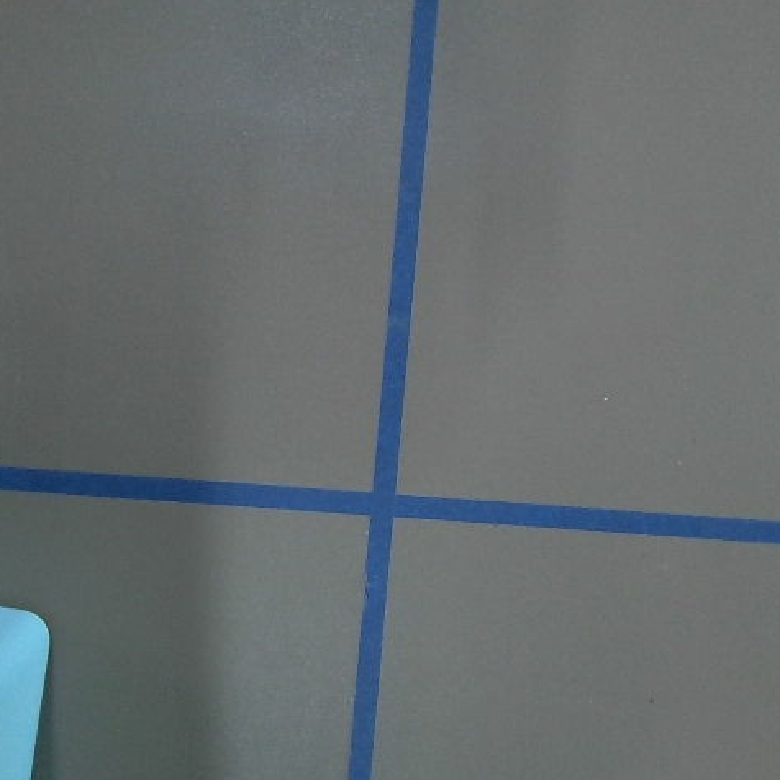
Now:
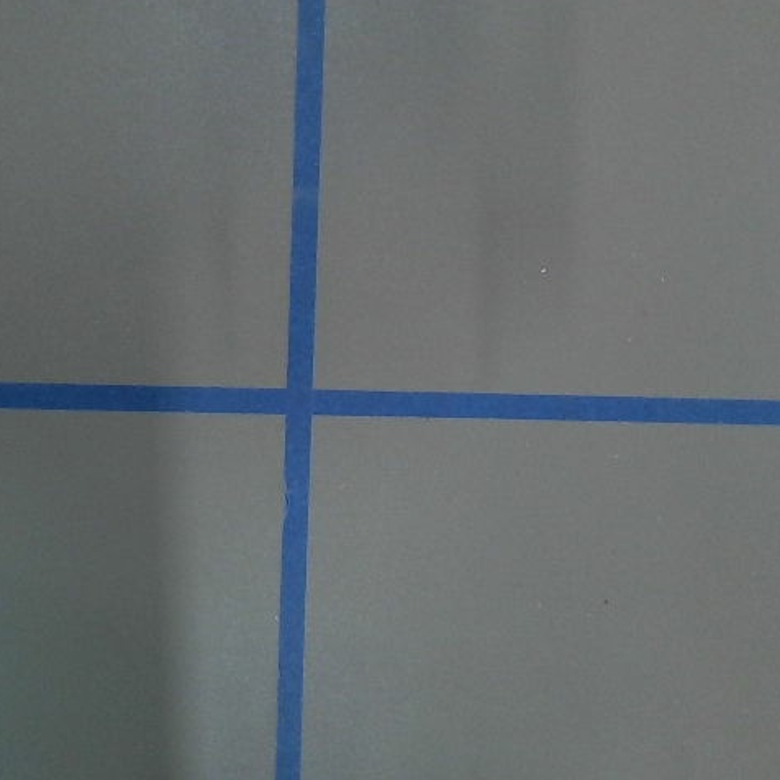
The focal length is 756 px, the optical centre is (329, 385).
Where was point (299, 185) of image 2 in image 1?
[393, 315]
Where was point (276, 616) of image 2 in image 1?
[350, 699]
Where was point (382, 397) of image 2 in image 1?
[457, 504]
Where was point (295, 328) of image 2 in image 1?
[383, 439]
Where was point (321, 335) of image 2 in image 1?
[406, 446]
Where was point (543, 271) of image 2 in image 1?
[604, 399]
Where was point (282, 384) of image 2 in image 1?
[369, 488]
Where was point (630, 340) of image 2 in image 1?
[680, 463]
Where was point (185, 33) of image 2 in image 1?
[303, 181]
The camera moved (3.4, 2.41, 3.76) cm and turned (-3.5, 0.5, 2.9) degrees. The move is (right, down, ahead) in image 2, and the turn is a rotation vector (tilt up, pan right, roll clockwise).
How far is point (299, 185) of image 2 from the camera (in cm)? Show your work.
Match in image 1: (393, 315)
Lens distortion: small
Corrected for the turn = (393, 315) rotated by (3.5, -0.5, -2.9) degrees = (382, 265)
Parallax in x = 382 - 299 = 83 px
Pixels from centre = 382 - 329 = 53 px
Depth = (focal length · move right - pixels from centre · move ahead) / parallax = (756 · 3.4 - 53 · 3.76) / 83 = (2570.4 - 199.28) / 83 = 2371.12 / 83 = 28.6 cm
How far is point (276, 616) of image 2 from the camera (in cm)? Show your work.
Match in image 1: (350, 699)
Lens distortion: small
Corrected for the turn = (350, 699) rotated by (3.5, -0.5, -2.9) degrees = (357, 645)
Parallax in x = 357 - 276 = 81 px
Pixels from centre = 357 - 329 = 28 px
Depth = (focal length · move right - pixels from centre · move ahead) / parallax = (756 · 3.4 - 28 · 3.76) / 81 = (2570.4 - 105.28) / 81 = 2465.12 / 81 = 30.4 cm
